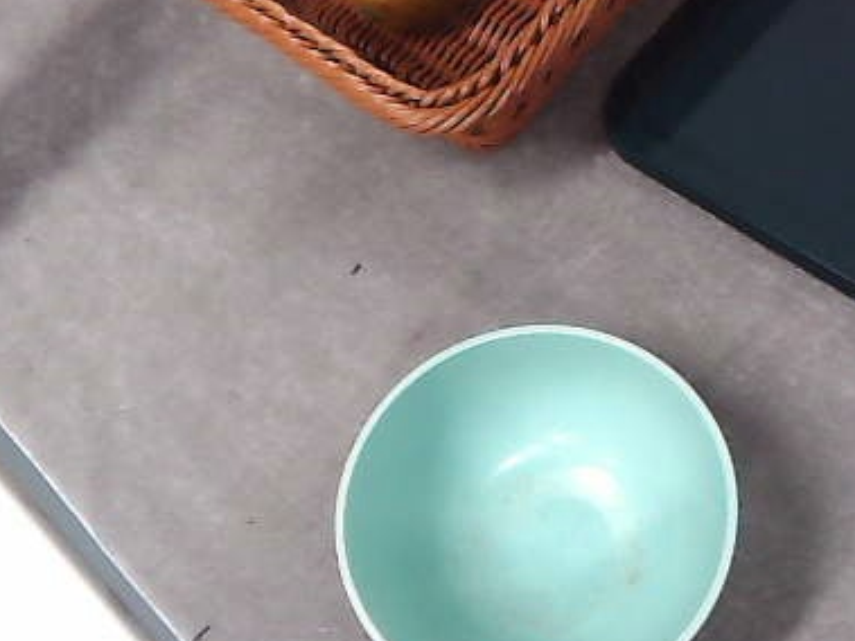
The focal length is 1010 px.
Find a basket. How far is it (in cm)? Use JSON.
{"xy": [470, 84], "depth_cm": 34.8}
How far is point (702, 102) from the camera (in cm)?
38.6
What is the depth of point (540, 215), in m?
0.396
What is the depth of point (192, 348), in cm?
42.6
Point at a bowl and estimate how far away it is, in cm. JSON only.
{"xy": [540, 493], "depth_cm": 35.4}
